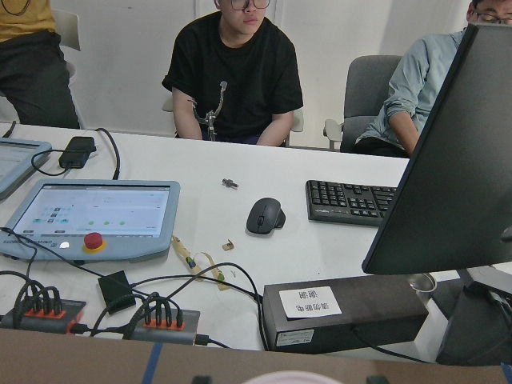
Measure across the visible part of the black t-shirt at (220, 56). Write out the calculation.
True size ≈ 45.2 cm
Endpoints: (186, 26), (284, 112)
Size in the image = √((284 − 186)² + (112 − 26)²) = 130 px
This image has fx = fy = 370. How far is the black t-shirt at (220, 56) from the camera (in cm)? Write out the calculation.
Depth = focal length × true size / size in the image = 370 × 45.2 / 130 = 128.6 cm
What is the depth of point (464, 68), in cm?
31.4
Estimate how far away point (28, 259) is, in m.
0.634
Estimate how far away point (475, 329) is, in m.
0.546
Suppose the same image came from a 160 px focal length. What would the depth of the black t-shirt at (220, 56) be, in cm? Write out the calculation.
Depth = focal length × true size / size in the image = 160 × 45.2 / 130 = 55.6 cm
